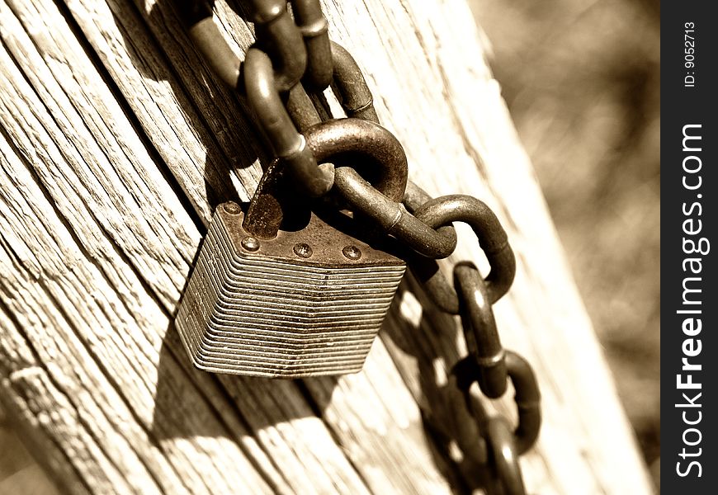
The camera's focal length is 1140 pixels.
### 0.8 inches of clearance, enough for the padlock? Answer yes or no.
no

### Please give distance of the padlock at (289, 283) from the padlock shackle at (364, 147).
1.4 inches

